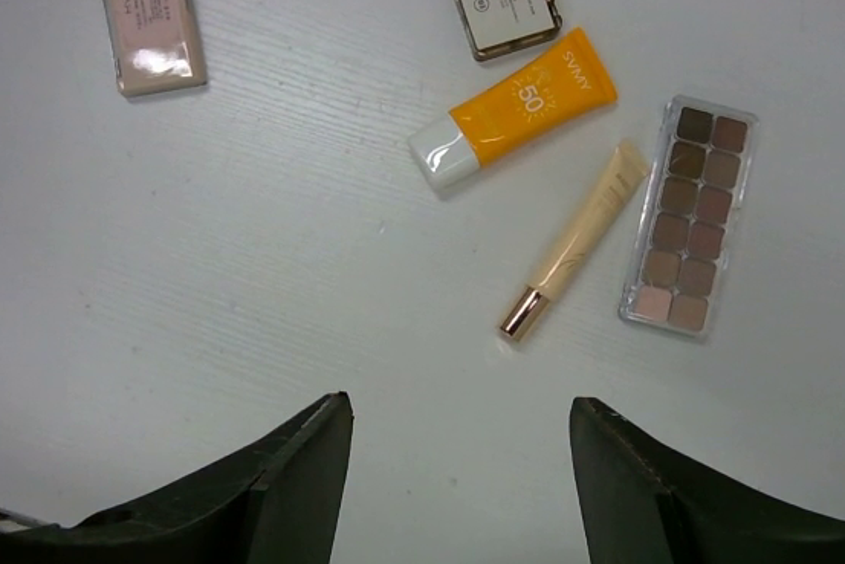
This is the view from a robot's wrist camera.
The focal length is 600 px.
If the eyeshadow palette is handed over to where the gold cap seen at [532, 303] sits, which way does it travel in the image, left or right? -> left
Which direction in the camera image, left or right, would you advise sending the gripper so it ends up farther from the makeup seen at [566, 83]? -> left
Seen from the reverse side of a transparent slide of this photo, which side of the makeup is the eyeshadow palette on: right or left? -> left
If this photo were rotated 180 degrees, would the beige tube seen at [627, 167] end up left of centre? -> yes
